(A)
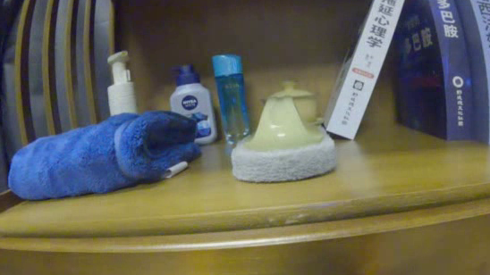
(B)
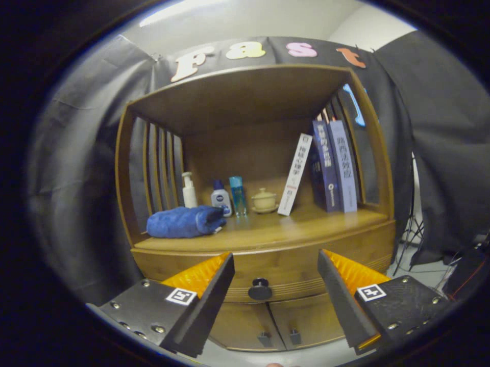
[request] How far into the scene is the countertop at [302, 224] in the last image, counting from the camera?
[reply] Approx. 12.5 inches.
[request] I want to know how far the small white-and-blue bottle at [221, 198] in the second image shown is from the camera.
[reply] Approx. 21.2 inches.
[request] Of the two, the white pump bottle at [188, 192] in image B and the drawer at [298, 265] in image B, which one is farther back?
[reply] The white pump bottle.
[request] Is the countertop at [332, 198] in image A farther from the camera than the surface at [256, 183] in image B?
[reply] No.
